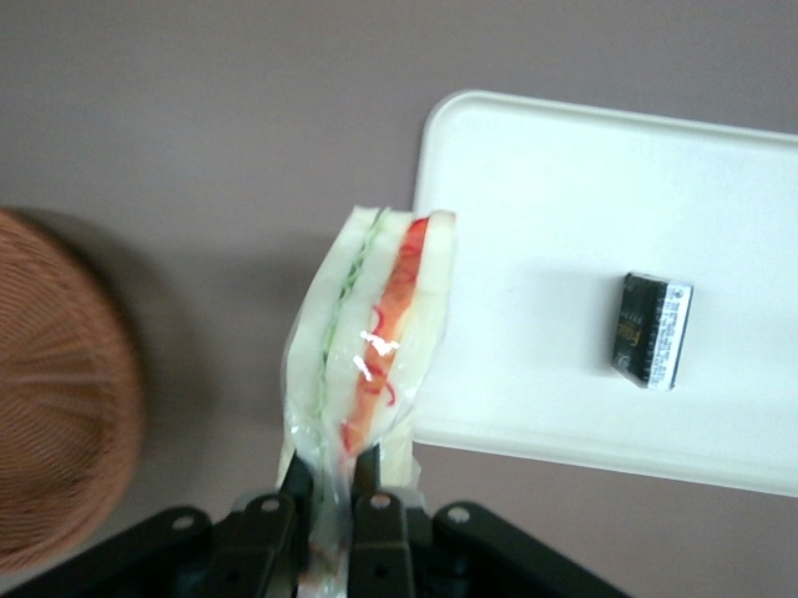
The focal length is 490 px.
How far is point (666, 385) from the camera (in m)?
0.333
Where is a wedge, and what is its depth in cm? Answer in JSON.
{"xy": [372, 344], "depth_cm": 14.9}
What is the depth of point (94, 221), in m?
0.376
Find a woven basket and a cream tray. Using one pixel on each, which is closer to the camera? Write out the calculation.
Woven basket: pixel (61, 412), depth ≈ 39.4 cm
Cream tray: pixel (499, 162), depth ≈ 35.7 cm
Comparison: 35.7 < 39.4
Closer: cream tray
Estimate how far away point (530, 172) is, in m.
0.358
